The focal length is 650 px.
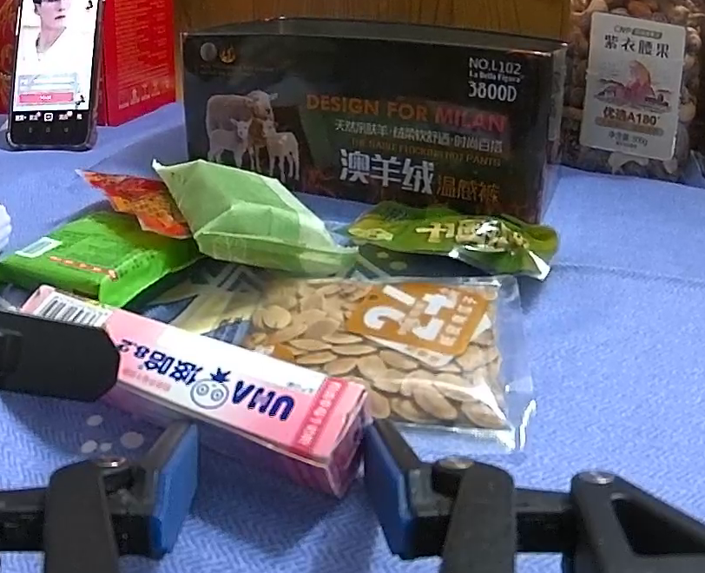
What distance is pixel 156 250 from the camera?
24.0 cm

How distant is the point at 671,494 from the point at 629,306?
9.6 centimetres

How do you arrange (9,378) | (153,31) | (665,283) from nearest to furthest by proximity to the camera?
(9,378), (665,283), (153,31)

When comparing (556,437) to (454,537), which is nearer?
(454,537)

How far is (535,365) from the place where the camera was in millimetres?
204

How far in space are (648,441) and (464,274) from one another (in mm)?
105

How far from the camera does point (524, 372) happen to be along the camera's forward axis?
7.72 inches

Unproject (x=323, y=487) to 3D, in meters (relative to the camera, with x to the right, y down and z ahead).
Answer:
(-0.006, 0.046, 0.144)

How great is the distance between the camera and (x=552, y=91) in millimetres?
269

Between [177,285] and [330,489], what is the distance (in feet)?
0.419

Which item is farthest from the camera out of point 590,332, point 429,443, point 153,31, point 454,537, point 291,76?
point 153,31

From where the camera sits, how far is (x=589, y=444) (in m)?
0.173

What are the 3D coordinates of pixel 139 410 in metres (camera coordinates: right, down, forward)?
(-0.057, 0.034, 0.166)

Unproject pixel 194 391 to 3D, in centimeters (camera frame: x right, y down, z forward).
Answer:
(-3.7, 2.5, 15.0)

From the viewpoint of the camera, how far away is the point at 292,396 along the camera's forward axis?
14.5cm

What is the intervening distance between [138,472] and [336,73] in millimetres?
245

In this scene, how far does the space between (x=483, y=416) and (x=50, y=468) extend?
0.401ft

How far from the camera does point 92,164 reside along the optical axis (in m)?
0.373

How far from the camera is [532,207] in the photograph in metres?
0.295

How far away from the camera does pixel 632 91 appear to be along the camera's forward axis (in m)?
0.366

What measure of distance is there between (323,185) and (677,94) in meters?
0.232

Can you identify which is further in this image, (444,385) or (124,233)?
(124,233)

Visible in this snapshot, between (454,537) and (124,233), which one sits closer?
(454,537)
